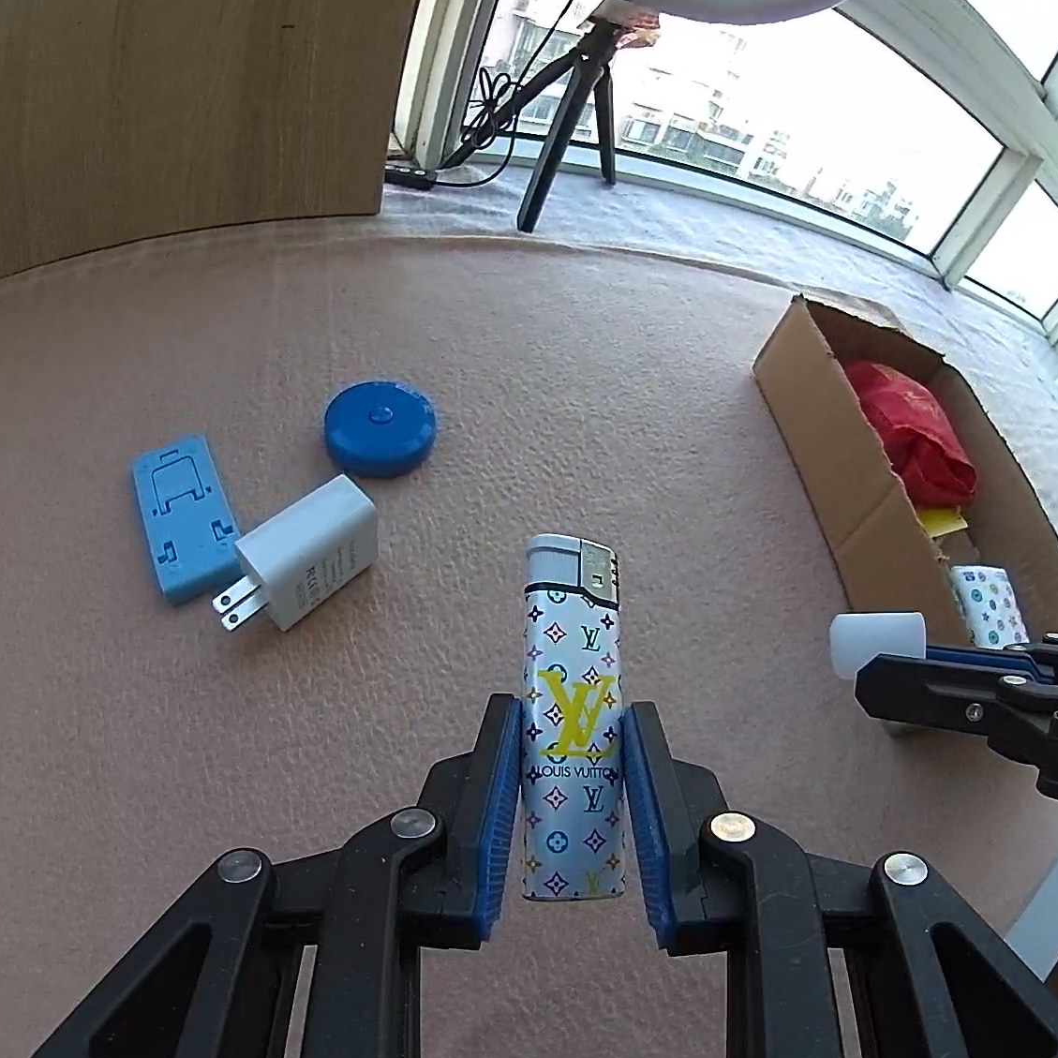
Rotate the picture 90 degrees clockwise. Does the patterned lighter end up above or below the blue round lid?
below
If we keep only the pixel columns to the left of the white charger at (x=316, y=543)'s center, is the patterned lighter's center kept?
no
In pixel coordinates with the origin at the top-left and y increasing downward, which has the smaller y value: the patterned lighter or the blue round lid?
the blue round lid
